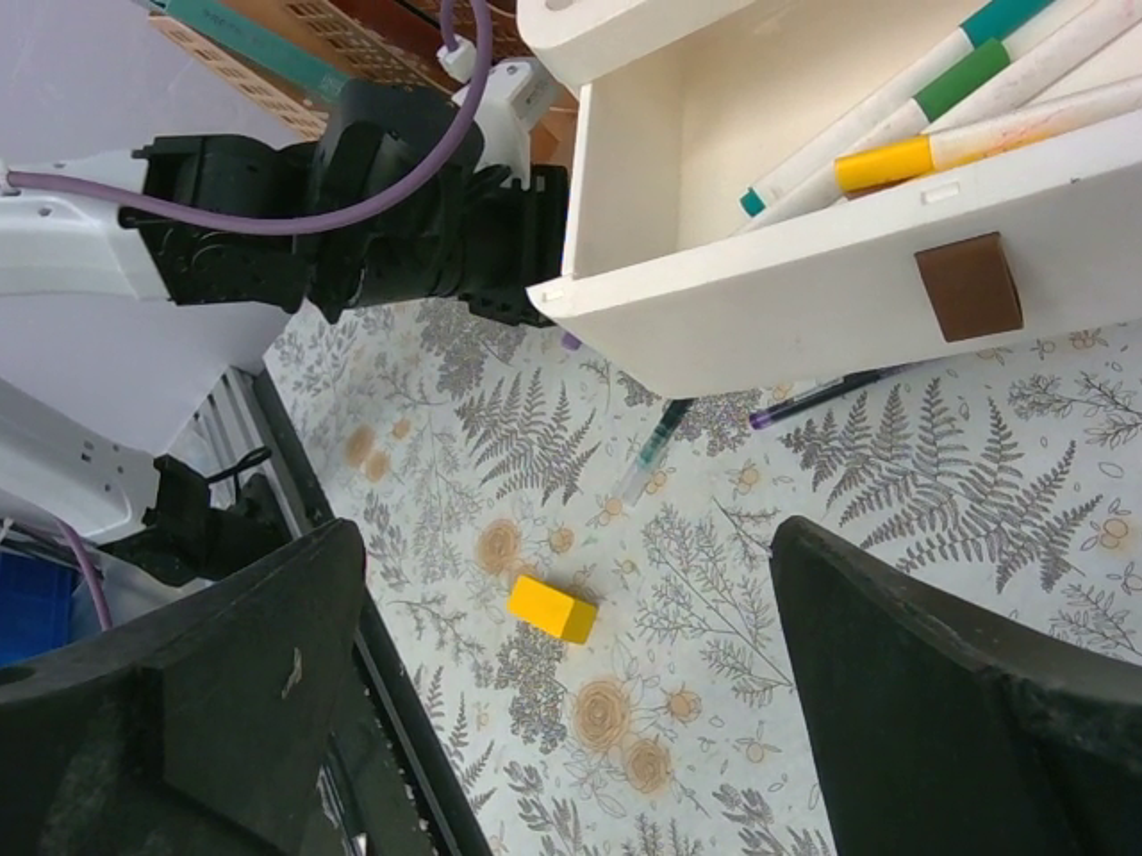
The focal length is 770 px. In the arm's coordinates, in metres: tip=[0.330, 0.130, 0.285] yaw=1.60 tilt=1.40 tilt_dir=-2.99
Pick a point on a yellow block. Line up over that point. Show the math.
Yellow block: at (539, 605)
Where the gripper would land: (936, 710)
Gap right in the image ~ -0.210 m
Gap up in the image ~ 0.077 m
Image right, in the arm's axes = (cos(yaw), sin(yaw)) = (cos(1.60), sin(1.60)) = (-0.029, 1.000)
Image up, in the arm's axes = (-sin(yaw), cos(yaw)) = (-1.000, -0.029)
Move = gap right * image right + gap up * image up = -0.210 * (-0.029, 1.000) + 0.077 * (-1.000, -0.029) = (-0.071, -0.212) m
Goal = tip + move = (0.330, 0.130) + (-0.071, -0.212) = (0.259, -0.082) m
Length of the move = sqrt((-0.071)**2 + (-0.212)**2) = 0.224 m
Lined up before moving (within 0.02 m)? 0.224 >= 0.02, so no
